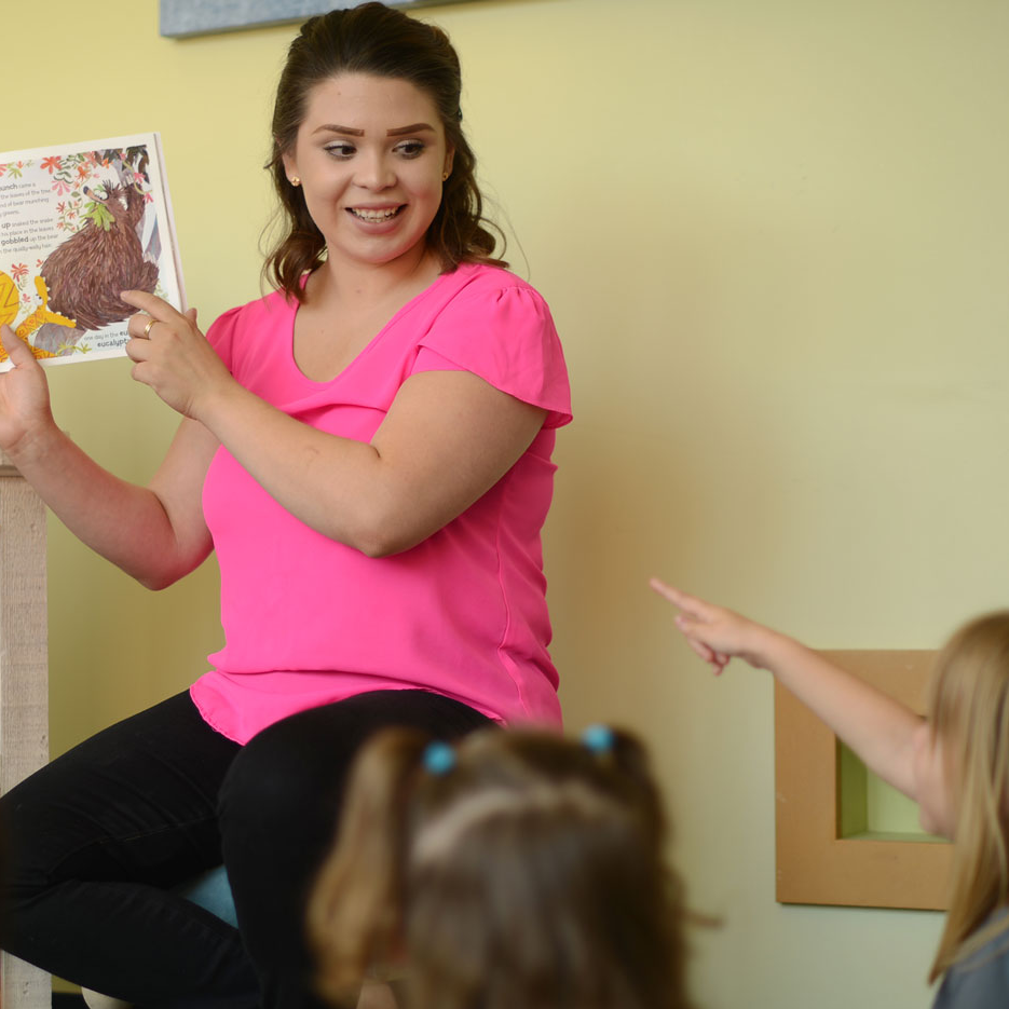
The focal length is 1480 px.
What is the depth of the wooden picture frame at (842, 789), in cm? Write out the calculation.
Endpoints: (865, 650), (865, 908)
Actual size: about 32.6 cm
Apparent size = 908 - 650 = 258 px
Depth = focal length * actual size / apparent size = 1480 * 32.6 / 258 = 187.0 cm
